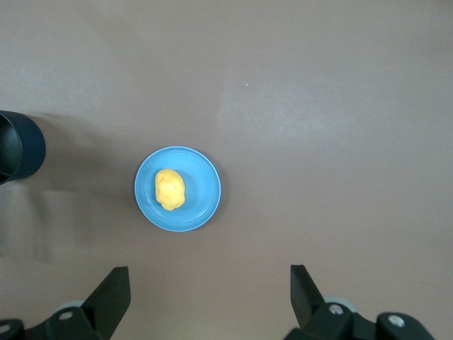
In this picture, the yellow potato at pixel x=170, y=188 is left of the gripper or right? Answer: left
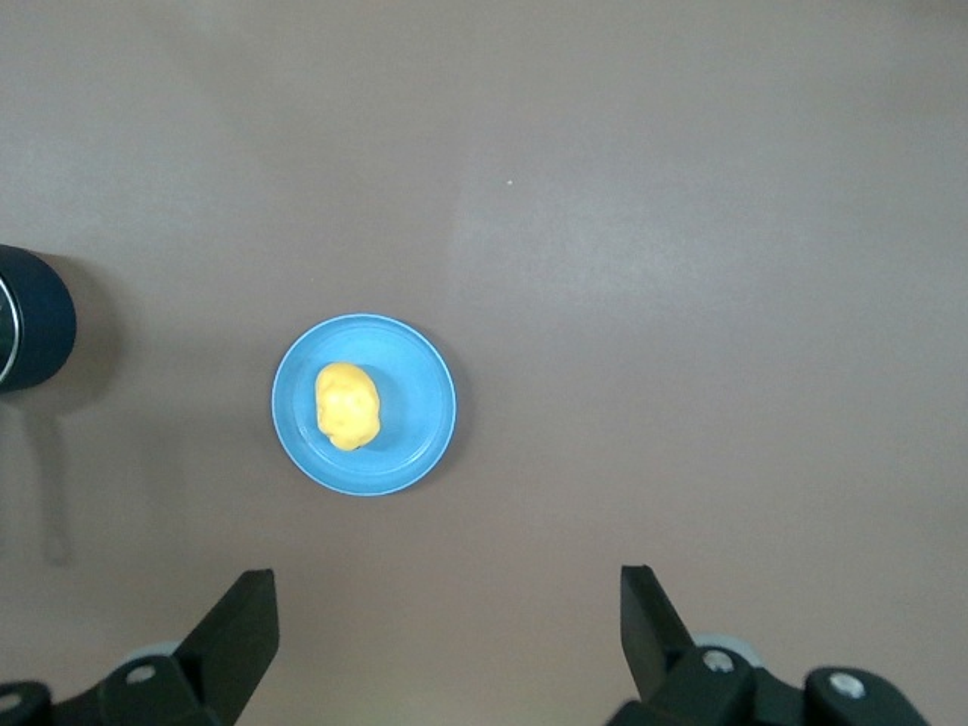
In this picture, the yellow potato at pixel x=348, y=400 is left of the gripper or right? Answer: left
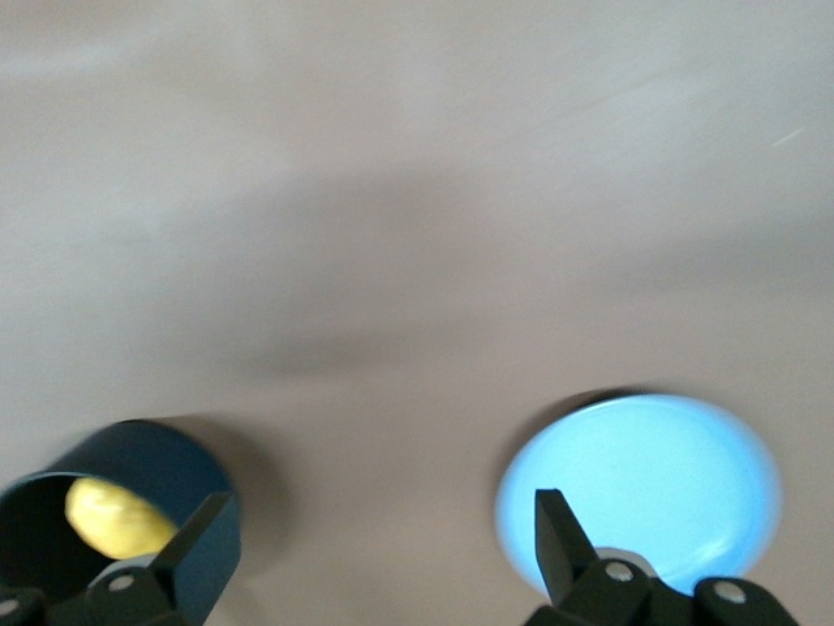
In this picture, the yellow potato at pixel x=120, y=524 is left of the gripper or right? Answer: left
